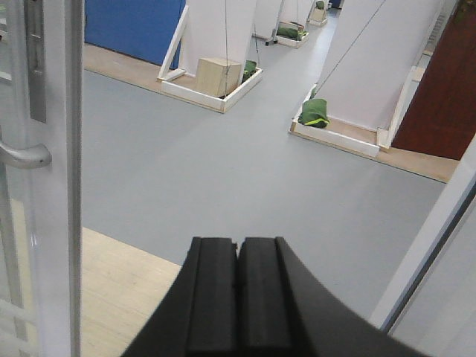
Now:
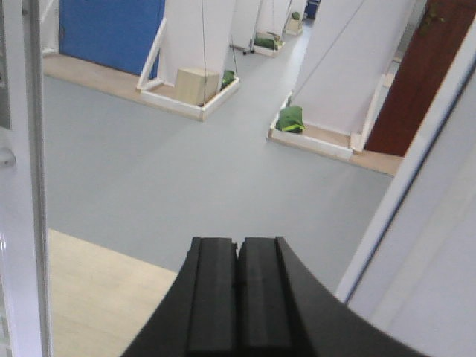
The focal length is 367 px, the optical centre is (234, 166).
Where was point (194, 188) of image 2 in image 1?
[214, 183]
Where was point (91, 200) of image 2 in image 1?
[109, 192]
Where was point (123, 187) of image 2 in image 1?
[142, 180]
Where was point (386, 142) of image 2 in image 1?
[415, 139]
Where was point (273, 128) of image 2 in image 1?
[296, 122]
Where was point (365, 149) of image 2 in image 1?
[392, 146]
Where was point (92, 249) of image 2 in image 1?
[109, 243]
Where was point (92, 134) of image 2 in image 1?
[112, 125]
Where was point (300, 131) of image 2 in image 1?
[324, 125]
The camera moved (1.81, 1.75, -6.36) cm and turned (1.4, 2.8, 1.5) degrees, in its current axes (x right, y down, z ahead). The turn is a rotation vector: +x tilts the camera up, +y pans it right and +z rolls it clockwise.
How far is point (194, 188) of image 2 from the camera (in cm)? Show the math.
In image 1: (214, 183)
Lens distortion: small
Without the rotation = (214, 183) rotated by (-1.4, -2.8, -1.5) degrees = (196, 193)
Parallax in y = 193 - 188 = 5 px, too small to triangulate
Depth ~ 193.1 cm
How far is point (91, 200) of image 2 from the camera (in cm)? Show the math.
In image 1: (109, 192)
Lens distortion: small
Without the rotation = (109, 192) rotated by (-1.4, -2.8, -1.5) degrees = (89, 205)
Parallax in y = 205 - 200 = 5 px, too small to triangulate
Depth ~ 168.0 cm
